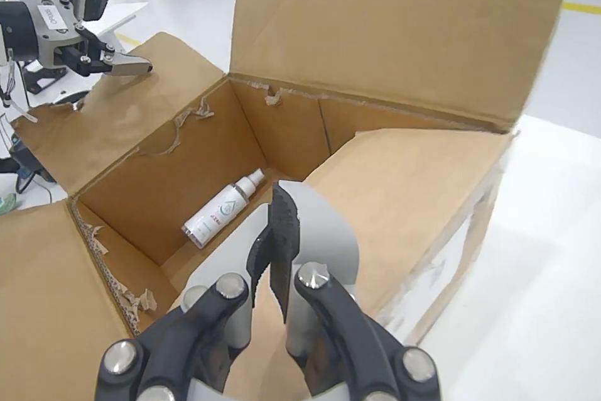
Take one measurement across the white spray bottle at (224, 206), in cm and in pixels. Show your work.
Physical span ~ 13.8 cm
Endpoints: (190, 239), (262, 171)
Span in pixels = sqrt((262 - 190)**2 + (239 - 171)**2) = 99 px
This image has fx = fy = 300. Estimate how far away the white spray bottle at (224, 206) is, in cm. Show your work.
Depth = focal length * physical span / span in pixels = 300 * 13.8 / 99 = 41.8 cm
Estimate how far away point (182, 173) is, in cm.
38.3
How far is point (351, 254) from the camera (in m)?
0.096
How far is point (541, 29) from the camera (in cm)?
15.1
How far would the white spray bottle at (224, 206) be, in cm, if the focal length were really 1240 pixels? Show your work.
Depth = focal length * physical span / span in pixels = 1240 * 13.8 / 99 = 172.8 cm
